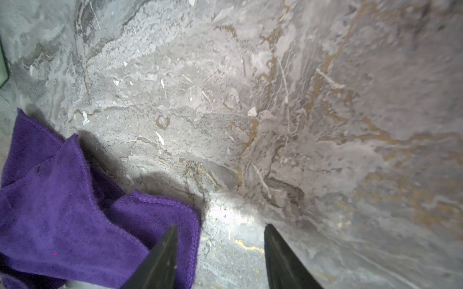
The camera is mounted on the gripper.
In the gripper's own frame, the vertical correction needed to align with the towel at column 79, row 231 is 4.1 cm down.
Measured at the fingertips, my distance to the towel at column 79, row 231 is 13.2 cm.
